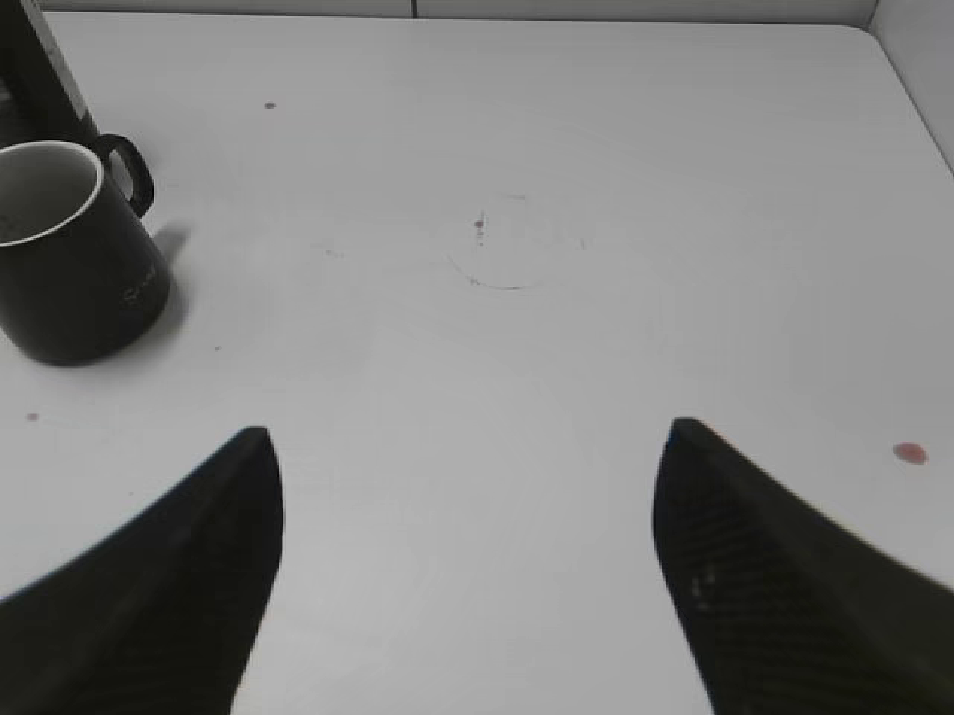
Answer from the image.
Q: how far are the fingertips from the mug at (x=84, y=274)?
31.1 centimeters
what's the in-plane offset to the bottle at (x=40, y=100) from the tool tip's line
25.1 centimeters to the left, then 1.6 centimeters up
how far is the bottle at (x=40, y=100) in front of gripper along the direction its pointing
36.5 centimeters
